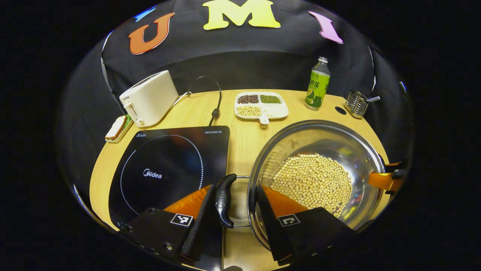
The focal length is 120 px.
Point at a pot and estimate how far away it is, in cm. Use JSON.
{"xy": [319, 177], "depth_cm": 17.0}
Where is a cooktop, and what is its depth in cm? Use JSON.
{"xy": [169, 169], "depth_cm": 17.0}
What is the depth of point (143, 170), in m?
0.16
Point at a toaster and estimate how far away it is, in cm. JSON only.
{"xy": [150, 98], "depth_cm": 27.2}
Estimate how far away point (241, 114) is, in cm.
31.5
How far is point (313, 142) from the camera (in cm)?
19.5
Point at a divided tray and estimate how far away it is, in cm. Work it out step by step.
Pixel: (261, 105)
Endpoints: (234, 107), (288, 109)
Span in pixels = √((288 − 234)² + (109 − 107)²) = 54 px
Real span ≈ 15.7 cm
Depth = focal length × real span ÷ span in pixels = 120 × 15.7 ÷ 54 = 34.9 cm
